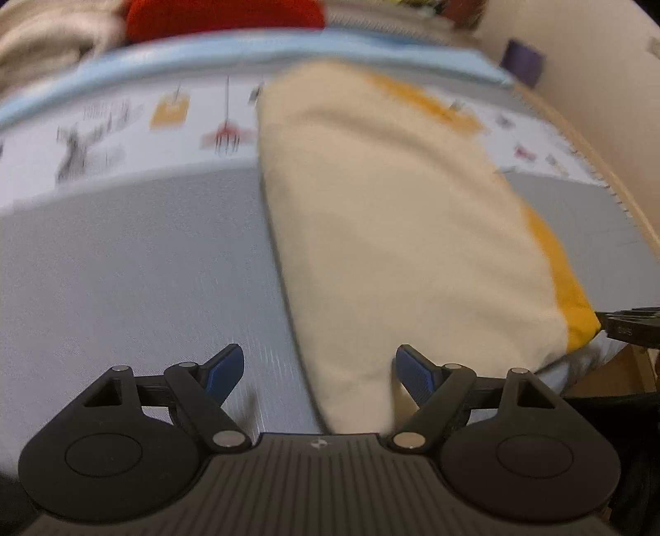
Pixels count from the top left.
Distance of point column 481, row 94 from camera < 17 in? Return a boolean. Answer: False
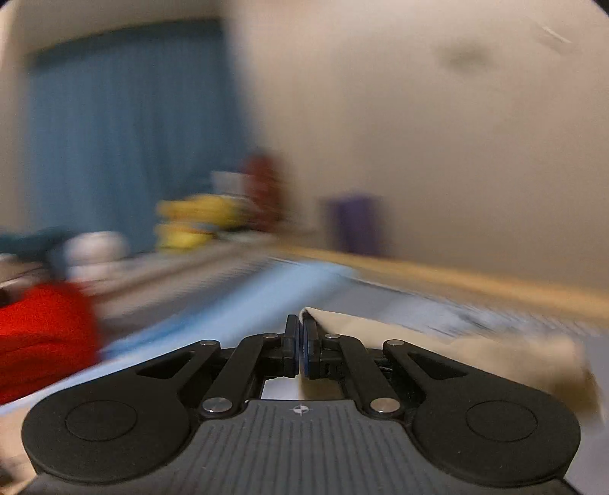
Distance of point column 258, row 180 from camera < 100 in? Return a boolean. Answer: True
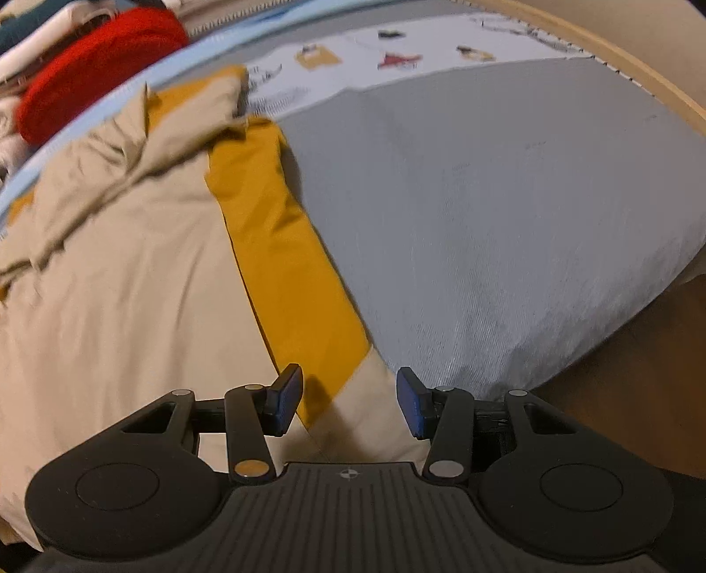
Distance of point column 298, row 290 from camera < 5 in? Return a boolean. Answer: False
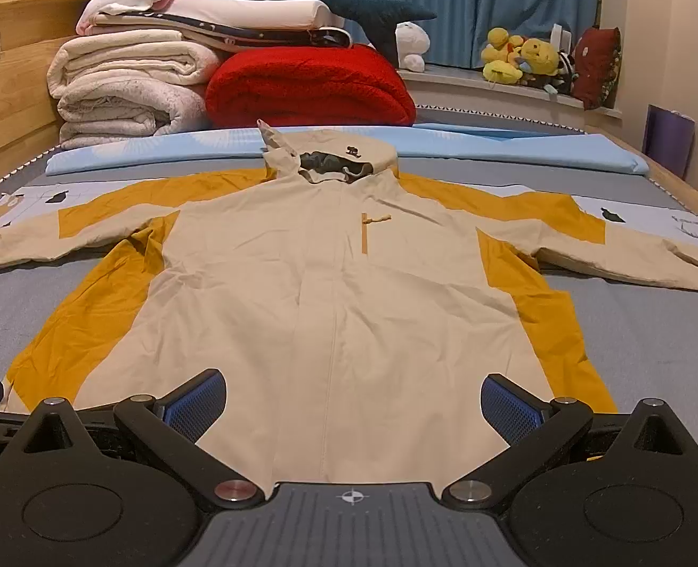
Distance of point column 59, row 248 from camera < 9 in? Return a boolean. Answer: False
